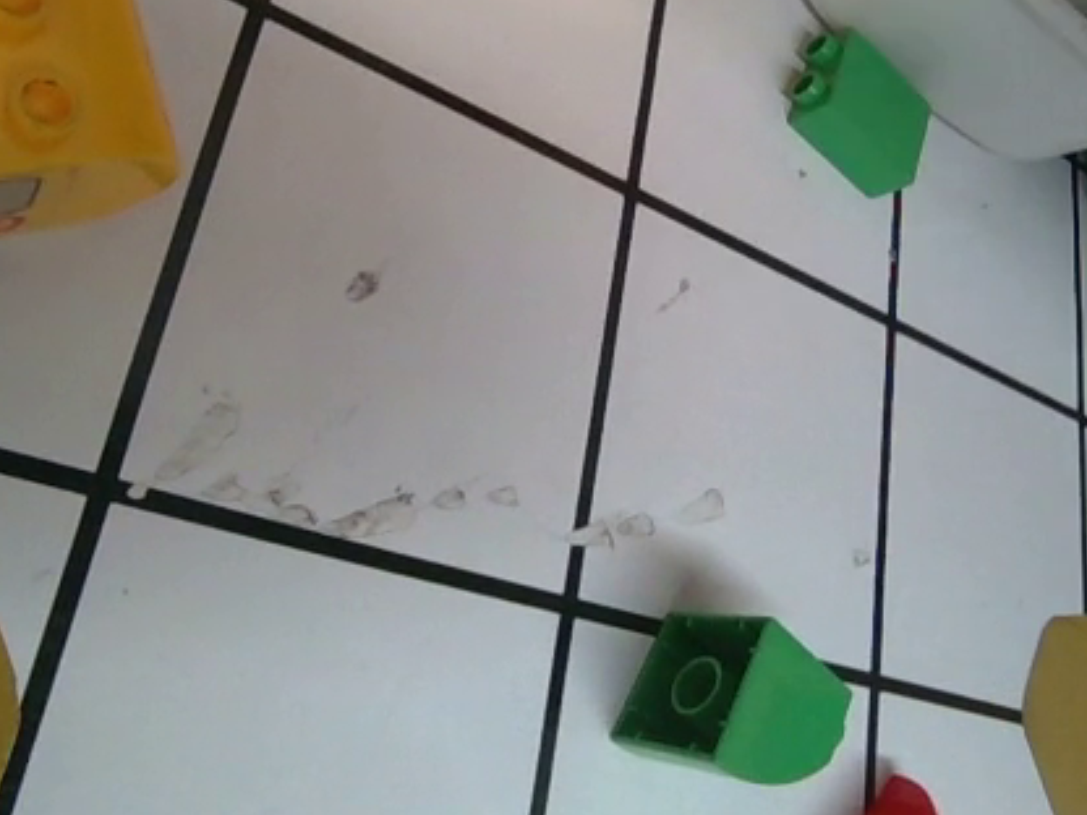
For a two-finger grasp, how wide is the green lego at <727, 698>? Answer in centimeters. around 4.3 cm
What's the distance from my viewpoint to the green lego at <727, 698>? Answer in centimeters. around 20.8 cm
